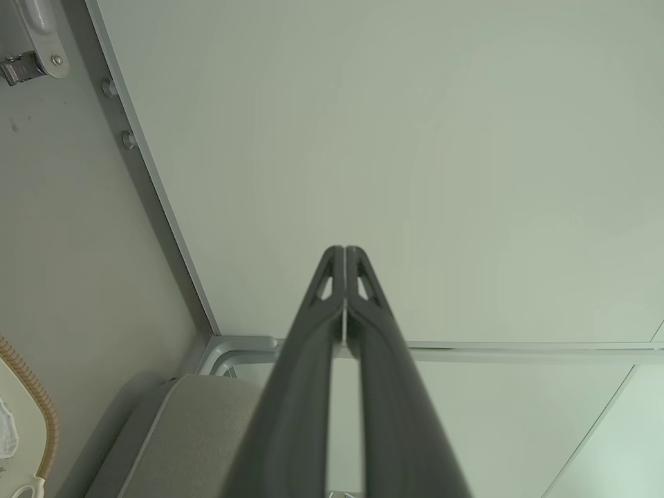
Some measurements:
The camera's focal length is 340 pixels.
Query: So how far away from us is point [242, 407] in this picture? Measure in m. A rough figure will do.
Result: 0.65 meters
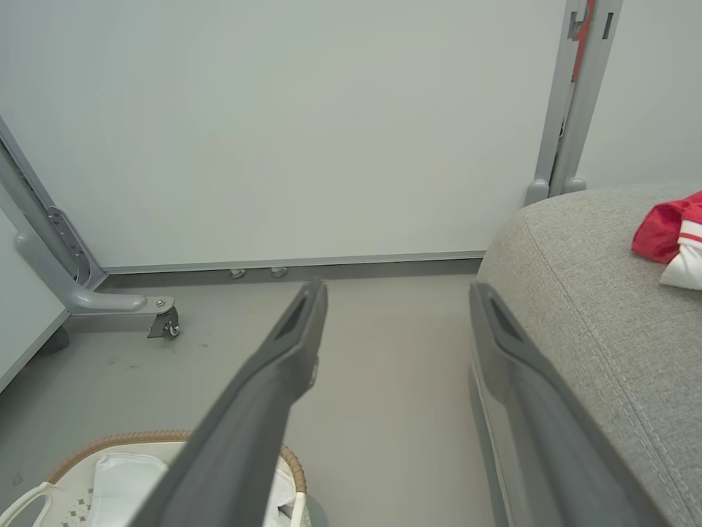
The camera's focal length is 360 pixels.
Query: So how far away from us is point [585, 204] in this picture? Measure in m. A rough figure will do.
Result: 0.35 meters
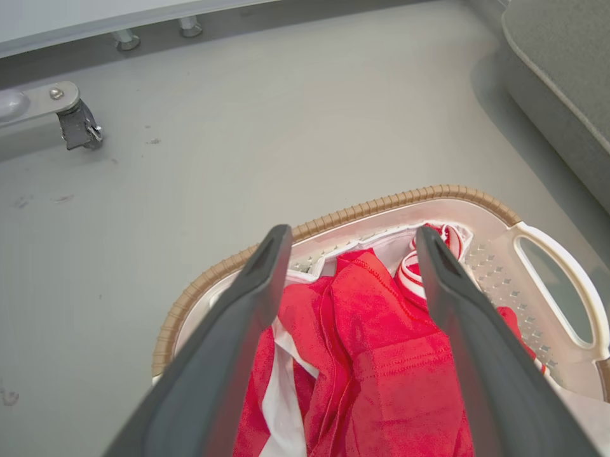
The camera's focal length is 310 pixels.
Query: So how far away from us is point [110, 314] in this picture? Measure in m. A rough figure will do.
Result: 0.37 meters
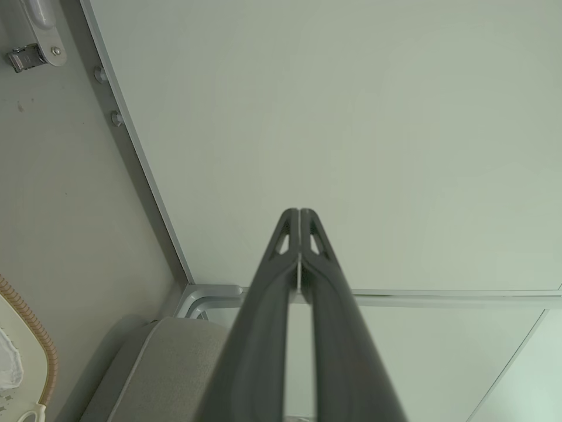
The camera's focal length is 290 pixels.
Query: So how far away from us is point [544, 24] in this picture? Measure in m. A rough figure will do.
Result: 0.43 meters
